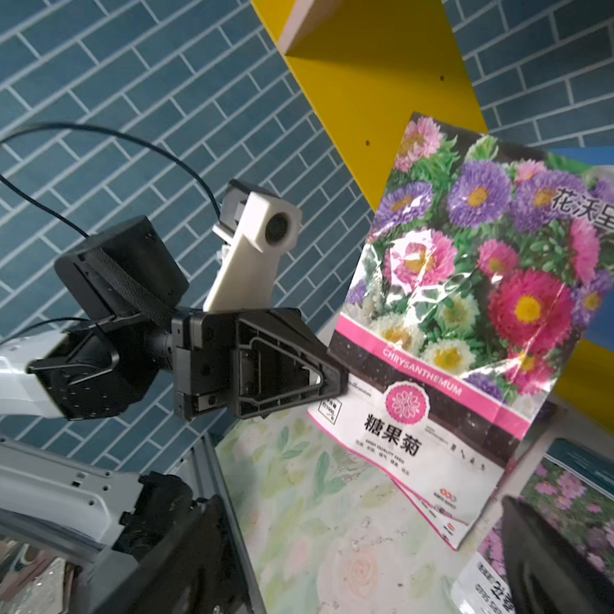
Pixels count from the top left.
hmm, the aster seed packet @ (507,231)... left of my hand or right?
Right

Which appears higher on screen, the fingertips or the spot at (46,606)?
The fingertips

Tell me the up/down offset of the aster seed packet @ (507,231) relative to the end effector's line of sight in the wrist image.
2.0in up

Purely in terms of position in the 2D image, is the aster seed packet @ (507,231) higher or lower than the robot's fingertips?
Higher

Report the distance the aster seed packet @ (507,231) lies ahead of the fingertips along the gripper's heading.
3.8in

